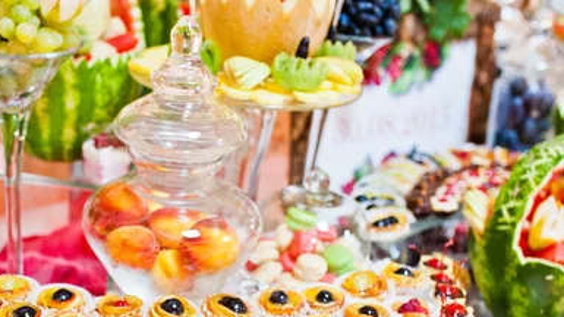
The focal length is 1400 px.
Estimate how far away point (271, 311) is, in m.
1.363
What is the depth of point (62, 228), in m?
1.614
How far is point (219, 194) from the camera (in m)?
1.411
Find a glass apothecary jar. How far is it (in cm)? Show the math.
Position in the image: (173, 187)
Endpoints: (164, 292), (191, 19)
Apparent size = sqrt((191 - 164)**2 + (292 - 19)**2) = 274 px
Physical size ~ 26.8 cm
Distance = focal length * physical size / apparent size = 1400 * 26.8 / 274 = 136.9 cm
